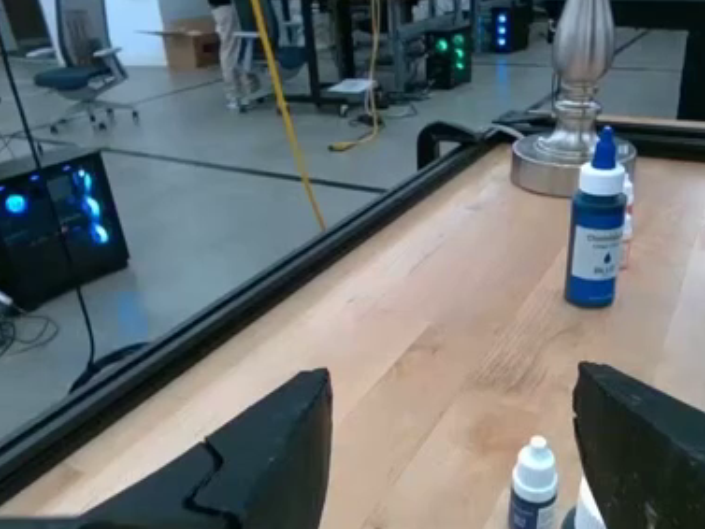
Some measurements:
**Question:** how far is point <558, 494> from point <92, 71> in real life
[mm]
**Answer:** Straight line: 3695 mm.

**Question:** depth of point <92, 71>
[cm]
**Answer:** It's about 342.4 cm away.

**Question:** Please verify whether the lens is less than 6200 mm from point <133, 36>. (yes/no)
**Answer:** yes

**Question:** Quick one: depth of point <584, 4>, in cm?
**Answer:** 53.9 cm or so.

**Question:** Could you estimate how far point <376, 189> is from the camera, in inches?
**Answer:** Approximately 93.7 in.

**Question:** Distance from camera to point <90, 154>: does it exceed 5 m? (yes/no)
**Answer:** no

